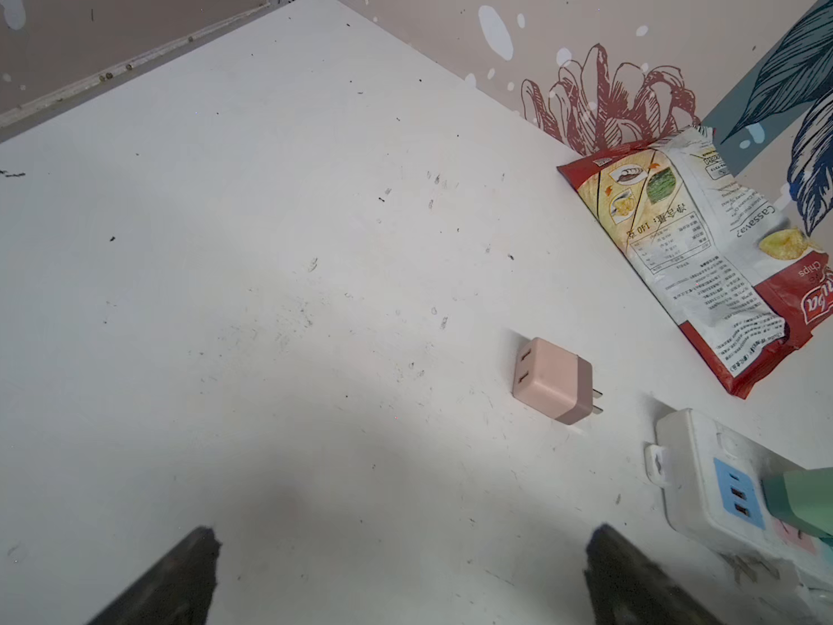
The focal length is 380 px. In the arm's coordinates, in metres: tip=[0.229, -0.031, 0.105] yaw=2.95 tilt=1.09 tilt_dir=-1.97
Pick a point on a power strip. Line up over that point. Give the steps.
Power strip: pixel (710, 466)
Spot straight below the gripper: (317, 570)
Gap right in the picture ≈ 0.249 m
Gap up in the picture ≈ 0.055 m
Picture right, in the arm's axes = (cos(yaw), sin(yaw)) = (cos(2.95), sin(2.95)) = (-0.982, 0.190)
Picture up, in the arm's axes = (-sin(yaw), cos(yaw)) = (-0.190, -0.982)
Move = gap right × picture right + gap up × picture up = 0.249 × (-0.982, 0.190) + 0.055 × (-0.190, -0.982) = (-0.255, -0.007) m
Goal = tip + move = (0.229, -0.031) + (-0.255, -0.007) = (-0.026, -0.038) m
Length of the move = √((-0.255)² + (-0.007)²) = 0.255 m
Lined up already (within 0.02 m)? 0.255 ≥ 0.02, so no
